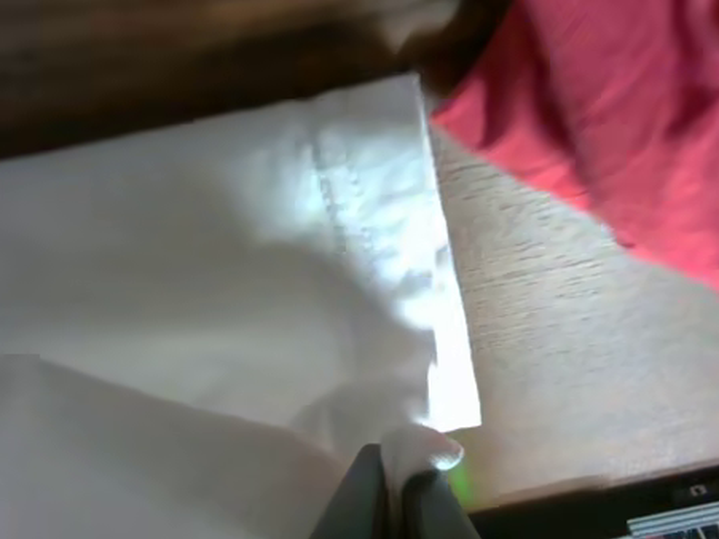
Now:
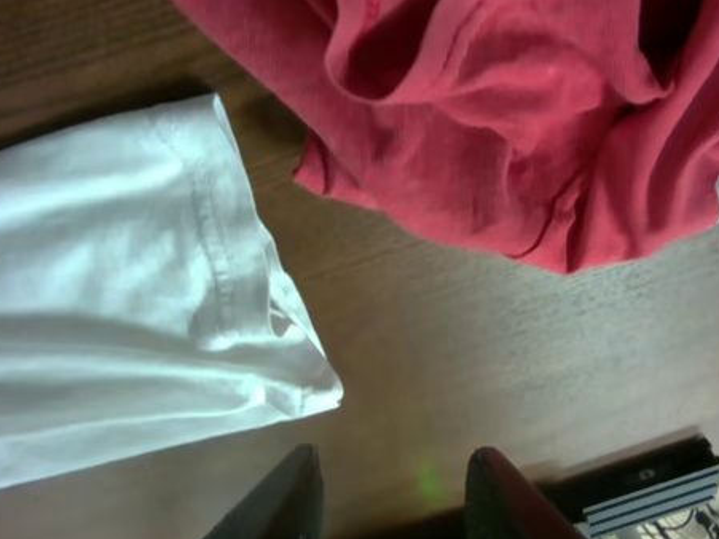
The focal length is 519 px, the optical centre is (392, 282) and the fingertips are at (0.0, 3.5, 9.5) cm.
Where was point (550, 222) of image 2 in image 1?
out of view
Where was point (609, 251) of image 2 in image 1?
out of view
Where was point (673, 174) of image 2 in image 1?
out of view
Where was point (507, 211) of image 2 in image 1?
out of view
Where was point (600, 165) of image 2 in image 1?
out of view
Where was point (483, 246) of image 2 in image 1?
[713, 282]
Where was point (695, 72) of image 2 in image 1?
out of view
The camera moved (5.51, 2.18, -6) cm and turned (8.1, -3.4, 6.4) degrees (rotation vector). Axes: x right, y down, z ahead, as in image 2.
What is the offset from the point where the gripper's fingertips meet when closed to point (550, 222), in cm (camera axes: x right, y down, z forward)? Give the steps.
Match in image 1: out of view, so can't triangulate
Depth by eye ≈ 18.4 cm
Right of the camera = (x - centre x) * depth / focal length = (550 - 392) * 18.4 / 519 = 5.6 cm
Down from the camera = (y - centre y) * depth / focal length = (222 - 282) * 18.4 / 519 = -2.1 cm
Offset = (right, down, depth) - fingertips = (5.6, -2.1, 18.4) - (0.0, 3.5, 9.5) = (5.6, -5.6, 8.9) cm
Between the fingers? no
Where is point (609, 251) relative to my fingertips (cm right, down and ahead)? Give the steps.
Match in image 1: out of view, so can't triangulate
Depth by eye ≈ 19.8 cm
Right of the camera = (x - centre x) * depth / focal length = (609 - 392) * 19.8 / 519 = 8.3 cm
Down from the camera = (y - centre y) * depth / focal length = (251 - 282) * 19.8 / 519 = -1.2 cm
Offset = (right, down, depth) - fingertips = (8.3, -1.2, 19.8) - (0.0, 3.5, 9.5) = (8.3, -4.7, 10.3) cm
Between the fingers? no
